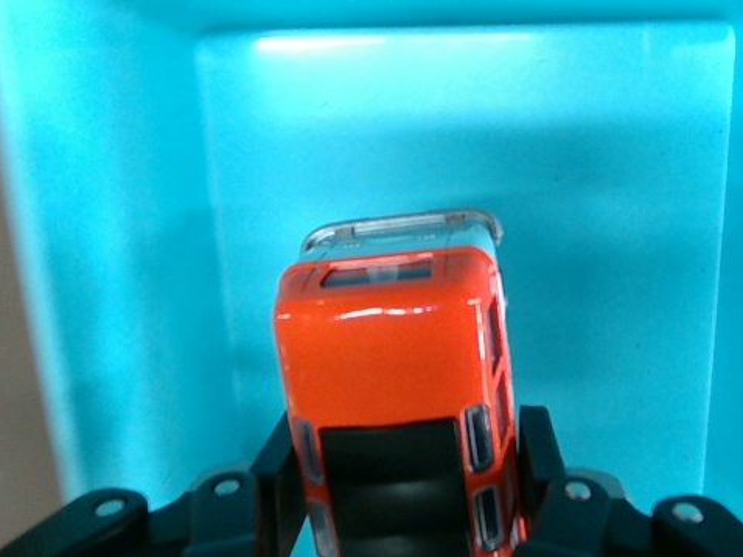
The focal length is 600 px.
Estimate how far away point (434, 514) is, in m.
0.126
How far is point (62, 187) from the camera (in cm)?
17.3
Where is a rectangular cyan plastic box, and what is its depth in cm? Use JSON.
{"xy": [692, 111], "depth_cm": 24.2}
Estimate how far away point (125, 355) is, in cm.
20.3
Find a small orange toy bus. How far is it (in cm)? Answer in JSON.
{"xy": [390, 332], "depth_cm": 11.9}
